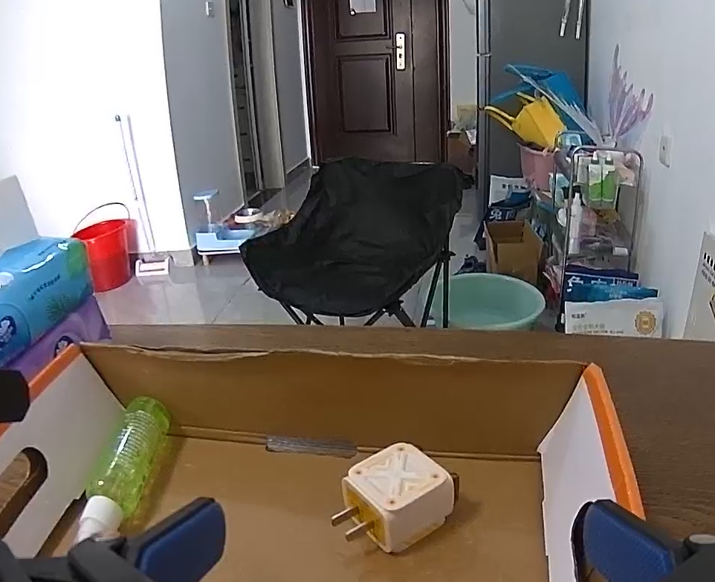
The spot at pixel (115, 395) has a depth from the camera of 35.3 centimeters.
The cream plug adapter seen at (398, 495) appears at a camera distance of 25.0 centimeters.
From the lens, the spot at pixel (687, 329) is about 124.7 centimeters away.
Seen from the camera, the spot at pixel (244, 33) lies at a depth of 340.9 centimeters.
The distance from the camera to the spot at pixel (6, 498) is 30.4 centimeters.
